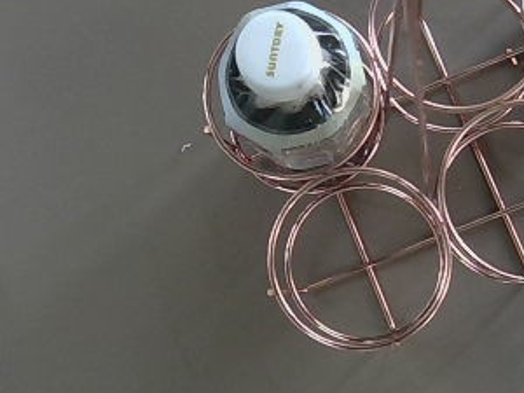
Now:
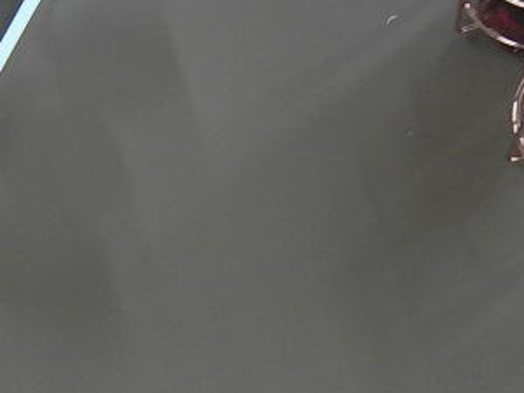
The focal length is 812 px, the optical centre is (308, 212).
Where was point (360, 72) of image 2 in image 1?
[157, 205]
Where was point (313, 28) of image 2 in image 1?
[108, 161]
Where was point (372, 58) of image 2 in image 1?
[168, 190]
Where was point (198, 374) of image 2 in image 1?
out of view
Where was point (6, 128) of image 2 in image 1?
out of view
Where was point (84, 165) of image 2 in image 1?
out of view
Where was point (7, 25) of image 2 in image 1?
out of view
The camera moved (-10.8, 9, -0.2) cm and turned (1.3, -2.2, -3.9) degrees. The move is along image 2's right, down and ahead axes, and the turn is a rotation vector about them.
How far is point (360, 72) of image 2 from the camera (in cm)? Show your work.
Same point in image 1: (157, 205)
Lens distortion: small
Corrected for the turn = (157, 205) rotated by (-1.3, 2.2, 3.9) degrees = (189, 214)
Shift in x = 189 - 360 = -171 px
Pixels from centre = 189 - 308 = -119 px
Depth = (focal length * move right - pixels from centre * move ahead) / shift = (812 * (-10.8) - (-119) * (-0.2)) / (-171) = (-8769.6 - 23.8) / (-171) = -8793.4 / (-171) = 51.4 cm
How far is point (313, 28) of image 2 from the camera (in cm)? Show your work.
Same point in image 1: (108, 161)
Lens distortion: small
Corrected for the turn = (108, 161) rotated by (-1.3, 2.2, 3.9) degrees = (144, 168)
Shift in x = 144 - 313 = -169 px
Pixels from centre = 144 - 308 = -164 px
Depth = (focal length * move right - pixels from centre * move ahead) / shift = (812 * (-10.8) - (-164) * (-0.2)) / (-169) = (-8769.6 - 32.8) / (-169) = -8802.4 / (-169) = 52.1 cm
